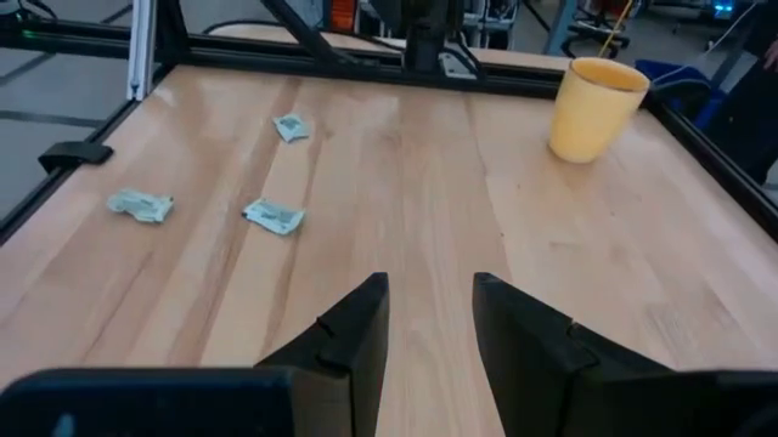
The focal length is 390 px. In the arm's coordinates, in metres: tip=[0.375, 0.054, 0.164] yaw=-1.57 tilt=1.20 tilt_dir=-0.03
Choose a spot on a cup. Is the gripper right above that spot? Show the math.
Cup: pixel (603, 89)
Where the gripper would land: below the picture
Error right in the picture ≈ 0.215 m
Error up in the picture ≈ 0.330 m
Picture right, in the arm's axes = (cos(yaw), sin(yaw)) = (cos(-1.57), sin(-1.57)) = (0.001, -1.000)
Picture up, in the arm's axes = (-sin(yaw), cos(yaw)) = (1.000, 0.001)
Move = error right · picture right + error up · picture up = 0.215 · (0.001, -1.000) + 0.330 · (1.000, 0.001) = (0.330, -0.215) m
New position = tip + move = (0.375, 0.054) + (0.330, -0.215) = (0.705, -0.161) m
Distance to move = √(0.330² + (-0.215)²) = 0.394 m
Lined up (within 0.02 m)? 0.394 ≥ 0.02, so no
